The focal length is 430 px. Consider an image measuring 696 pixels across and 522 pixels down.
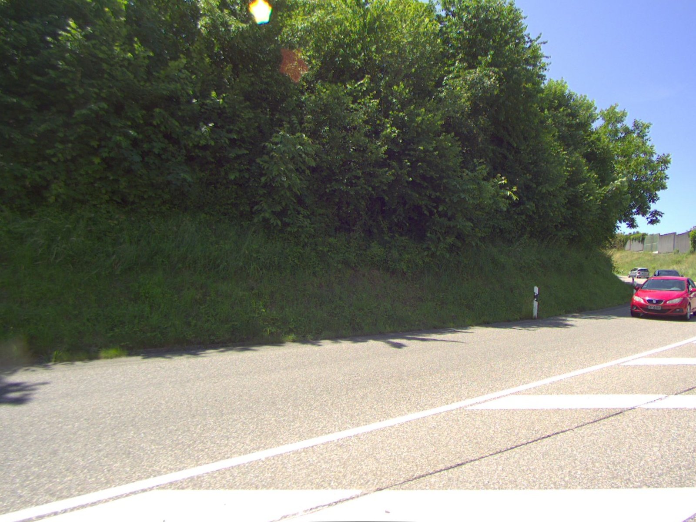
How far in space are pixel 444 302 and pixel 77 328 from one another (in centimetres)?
940

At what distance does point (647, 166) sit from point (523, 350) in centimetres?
3510

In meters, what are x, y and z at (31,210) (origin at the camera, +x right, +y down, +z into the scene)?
(-6.52, -0.99, 9.13)

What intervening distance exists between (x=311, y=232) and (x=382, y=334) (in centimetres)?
444

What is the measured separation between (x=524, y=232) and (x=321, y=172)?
12.1 m

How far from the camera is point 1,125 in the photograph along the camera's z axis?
8.76 m

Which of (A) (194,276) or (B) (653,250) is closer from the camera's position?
(A) (194,276)

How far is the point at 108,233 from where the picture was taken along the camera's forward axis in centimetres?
934

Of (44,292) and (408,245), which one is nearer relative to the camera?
(44,292)

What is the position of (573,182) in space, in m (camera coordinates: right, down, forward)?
(12.00, -3.99, 22.31)

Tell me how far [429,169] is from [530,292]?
5.27 m

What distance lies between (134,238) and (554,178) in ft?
59.1

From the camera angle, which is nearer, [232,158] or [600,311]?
[232,158]

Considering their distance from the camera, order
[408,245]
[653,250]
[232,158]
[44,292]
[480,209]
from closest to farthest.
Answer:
[44,292], [232,158], [408,245], [480,209], [653,250]

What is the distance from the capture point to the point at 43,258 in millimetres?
8343

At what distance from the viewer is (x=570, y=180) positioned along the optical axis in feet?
76.0

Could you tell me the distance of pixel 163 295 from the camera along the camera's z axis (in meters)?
8.80

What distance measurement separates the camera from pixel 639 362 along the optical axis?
22.0 feet

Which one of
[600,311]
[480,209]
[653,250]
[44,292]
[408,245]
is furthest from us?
[653,250]

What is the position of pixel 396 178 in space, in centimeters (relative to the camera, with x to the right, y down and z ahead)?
(159, -260, 1396)

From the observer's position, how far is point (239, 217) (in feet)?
39.7

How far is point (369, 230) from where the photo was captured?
1431cm

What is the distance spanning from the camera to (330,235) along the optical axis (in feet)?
42.0
